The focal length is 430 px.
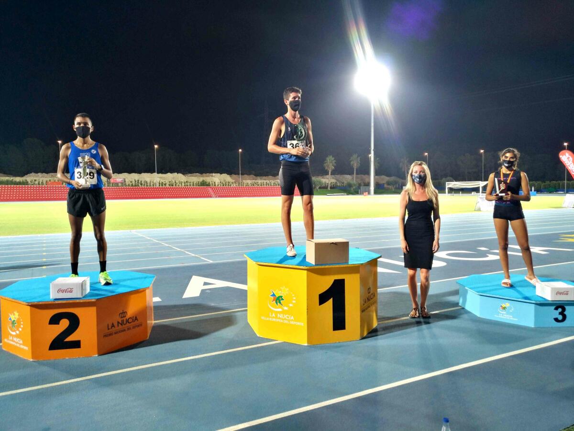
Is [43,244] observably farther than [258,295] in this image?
Yes

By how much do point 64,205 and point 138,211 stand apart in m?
11.3

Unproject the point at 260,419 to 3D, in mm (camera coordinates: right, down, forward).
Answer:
(-178, 1392, 2939)

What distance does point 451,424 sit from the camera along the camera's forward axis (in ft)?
9.37

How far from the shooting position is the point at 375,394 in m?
3.28

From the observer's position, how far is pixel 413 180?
205 inches

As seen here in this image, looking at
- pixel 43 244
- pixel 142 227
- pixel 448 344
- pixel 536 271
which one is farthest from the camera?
pixel 142 227

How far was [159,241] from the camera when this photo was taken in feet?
41.4

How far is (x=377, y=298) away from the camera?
5578mm

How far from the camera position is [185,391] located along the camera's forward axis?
338 cm

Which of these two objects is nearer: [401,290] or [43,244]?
[401,290]

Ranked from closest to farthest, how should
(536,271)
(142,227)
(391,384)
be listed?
(391,384), (536,271), (142,227)

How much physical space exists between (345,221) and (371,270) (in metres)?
13.7

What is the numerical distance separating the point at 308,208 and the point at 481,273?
4.16 metres

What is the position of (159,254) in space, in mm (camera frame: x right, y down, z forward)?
(-3080, 927, 10367)

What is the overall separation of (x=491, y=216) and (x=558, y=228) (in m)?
5.51

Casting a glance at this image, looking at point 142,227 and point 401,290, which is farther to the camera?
point 142,227

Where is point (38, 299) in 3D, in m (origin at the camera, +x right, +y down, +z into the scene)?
(-2.36, 0.80, 4.09)

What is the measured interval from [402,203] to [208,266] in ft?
15.9

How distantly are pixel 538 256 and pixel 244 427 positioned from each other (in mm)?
8996

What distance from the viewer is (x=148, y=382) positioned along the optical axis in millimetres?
3559

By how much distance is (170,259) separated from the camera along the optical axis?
31.4 feet

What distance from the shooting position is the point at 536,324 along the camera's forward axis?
488 cm
